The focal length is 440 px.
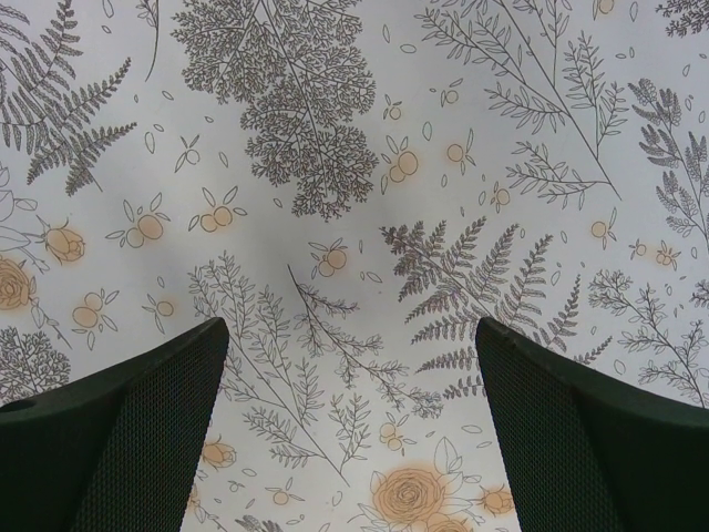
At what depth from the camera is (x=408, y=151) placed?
0.703 ft

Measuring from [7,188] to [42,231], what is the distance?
0.025m

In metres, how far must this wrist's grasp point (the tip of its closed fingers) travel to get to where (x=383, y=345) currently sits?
0.093

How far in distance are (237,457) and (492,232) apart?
0.625 ft

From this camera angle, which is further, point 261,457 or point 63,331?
point 261,457

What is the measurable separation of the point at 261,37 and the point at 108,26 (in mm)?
69

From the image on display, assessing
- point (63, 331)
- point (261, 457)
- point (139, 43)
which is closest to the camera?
point (139, 43)

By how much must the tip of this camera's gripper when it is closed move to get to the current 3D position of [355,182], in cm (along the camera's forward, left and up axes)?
(6.7, -0.1, 6.3)

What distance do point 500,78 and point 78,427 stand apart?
0.215 meters

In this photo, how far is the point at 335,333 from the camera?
0.235m

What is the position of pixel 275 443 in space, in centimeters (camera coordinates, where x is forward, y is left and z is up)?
(24.9, 4.6, -9.9)

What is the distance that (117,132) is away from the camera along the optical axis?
0.205 m

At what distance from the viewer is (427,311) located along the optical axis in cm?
23.5

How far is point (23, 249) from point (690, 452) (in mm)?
266

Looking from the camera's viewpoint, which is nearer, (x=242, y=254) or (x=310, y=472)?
(x=242, y=254)

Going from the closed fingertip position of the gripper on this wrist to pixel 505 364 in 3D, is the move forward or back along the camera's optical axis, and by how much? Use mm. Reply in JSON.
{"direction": "back", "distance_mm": 29}

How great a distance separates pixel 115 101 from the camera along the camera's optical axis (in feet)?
0.663

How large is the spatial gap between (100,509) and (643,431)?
0.296 ft

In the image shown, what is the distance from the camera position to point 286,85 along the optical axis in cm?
20.4

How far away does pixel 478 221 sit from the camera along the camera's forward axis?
0.224 m

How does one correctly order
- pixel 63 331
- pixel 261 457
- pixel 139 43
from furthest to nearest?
pixel 261 457 > pixel 63 331 > pixel 139 43

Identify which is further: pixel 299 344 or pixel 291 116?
pixel 299 344

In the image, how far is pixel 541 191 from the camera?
222 mm

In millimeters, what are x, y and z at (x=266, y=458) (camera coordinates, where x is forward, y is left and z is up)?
(251, 51, -109)

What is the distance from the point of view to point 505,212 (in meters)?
0.224

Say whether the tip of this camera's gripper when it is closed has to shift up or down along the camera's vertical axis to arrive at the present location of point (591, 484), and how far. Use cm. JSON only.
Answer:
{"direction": "down", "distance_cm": 1.9}

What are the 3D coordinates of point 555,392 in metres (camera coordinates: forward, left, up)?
(0.090, -0.042, -0.026)
